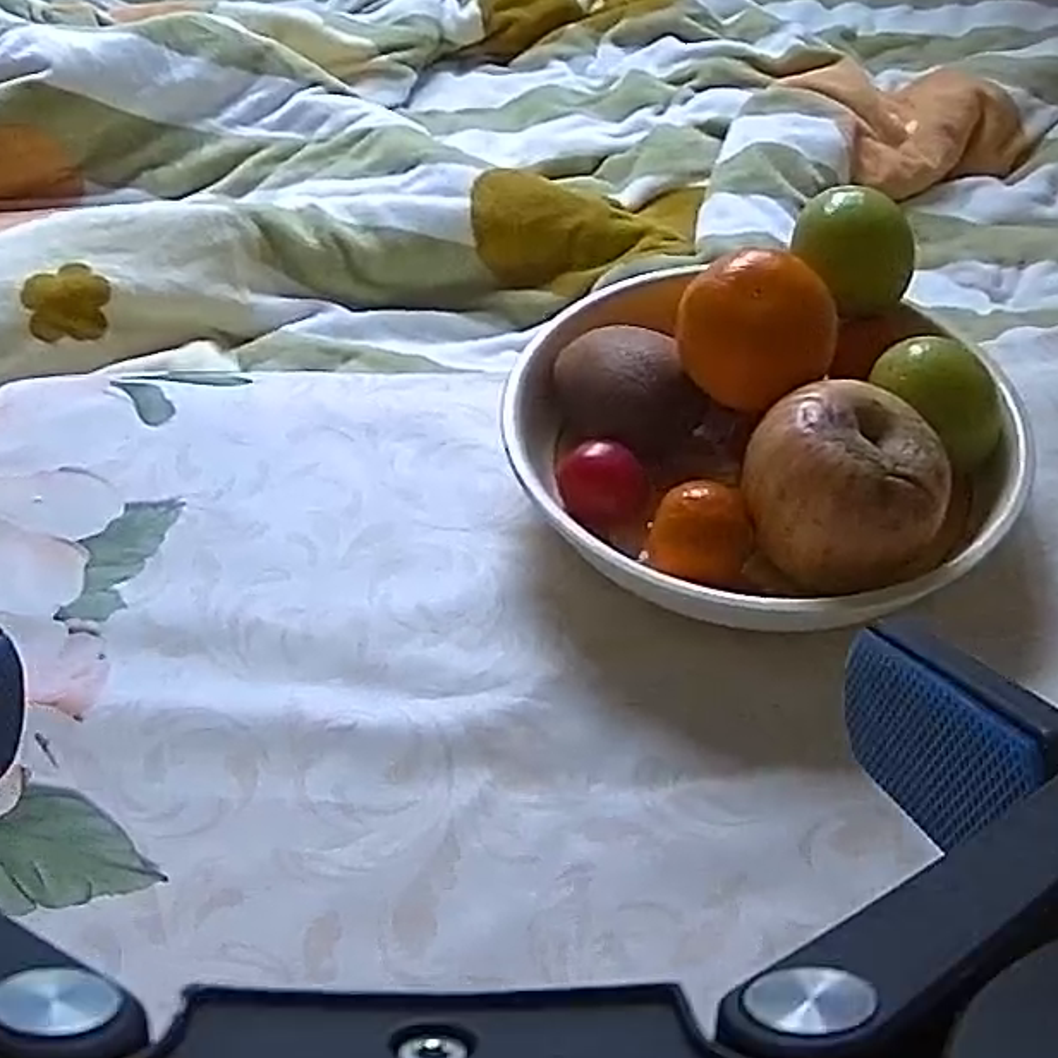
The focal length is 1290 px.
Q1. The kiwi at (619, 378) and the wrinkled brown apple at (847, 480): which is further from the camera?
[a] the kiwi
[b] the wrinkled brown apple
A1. [a] the kiwi

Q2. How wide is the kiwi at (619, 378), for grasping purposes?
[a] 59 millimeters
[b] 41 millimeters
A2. [a] 59 millimeters

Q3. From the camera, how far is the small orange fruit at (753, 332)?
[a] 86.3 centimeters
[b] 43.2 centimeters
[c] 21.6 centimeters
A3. [b] 43.2 centimeters

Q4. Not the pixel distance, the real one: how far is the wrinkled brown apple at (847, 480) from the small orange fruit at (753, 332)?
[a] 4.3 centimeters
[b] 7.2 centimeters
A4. [b] 7.2 centimeters

